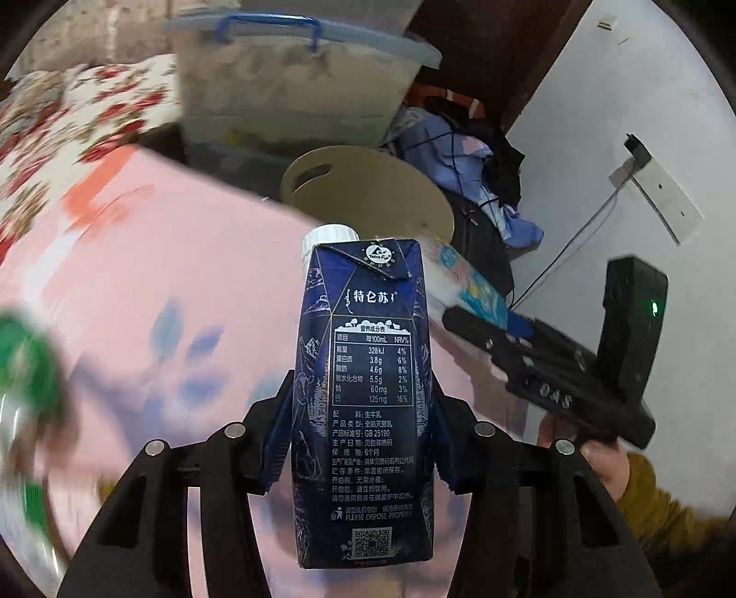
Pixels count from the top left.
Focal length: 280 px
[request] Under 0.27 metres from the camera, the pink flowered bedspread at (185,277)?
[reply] yep
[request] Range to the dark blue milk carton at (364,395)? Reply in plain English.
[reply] The range from the camera to the dark blue milk carton at (364,395) is 0.088 metres.
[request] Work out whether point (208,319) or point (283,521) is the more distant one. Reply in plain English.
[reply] Between point (283,521) and point (208,319), the one that lies farther from the camera is point (208,319).
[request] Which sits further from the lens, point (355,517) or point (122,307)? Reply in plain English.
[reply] Comparing point (122,307) with point (355,517), the object at greater depth is point (122,307).
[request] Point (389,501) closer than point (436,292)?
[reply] yep
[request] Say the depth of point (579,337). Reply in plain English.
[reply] Point (579,337) appears at a camera distance of 0.508 metres.
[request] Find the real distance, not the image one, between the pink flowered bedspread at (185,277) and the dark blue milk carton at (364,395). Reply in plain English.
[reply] The dark blue milk carton at (364,395) lies at a distance from the pink flowered bedspread at (185,277) of about 0.180 metres.
